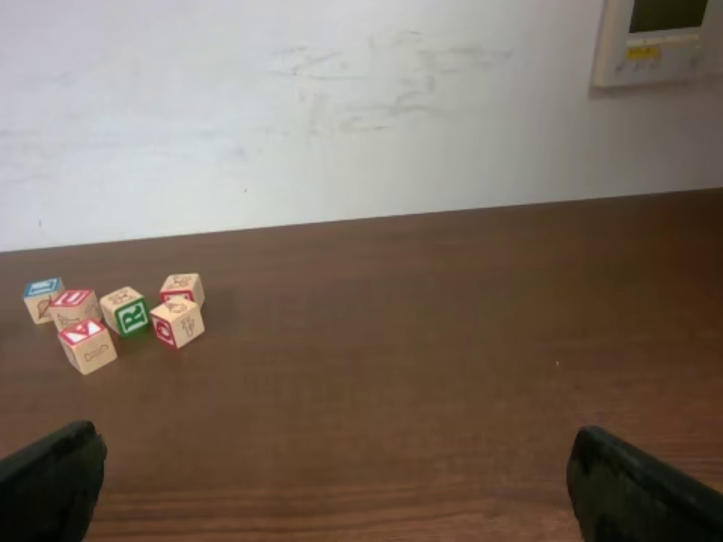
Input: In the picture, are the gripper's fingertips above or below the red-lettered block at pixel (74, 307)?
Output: Below.
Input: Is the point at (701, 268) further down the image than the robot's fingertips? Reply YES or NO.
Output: NO.
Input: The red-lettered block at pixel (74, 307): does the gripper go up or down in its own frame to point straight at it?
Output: down
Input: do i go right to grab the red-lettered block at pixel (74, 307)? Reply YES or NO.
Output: NO.
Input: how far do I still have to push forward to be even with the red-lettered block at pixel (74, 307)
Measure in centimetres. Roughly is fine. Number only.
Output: 31
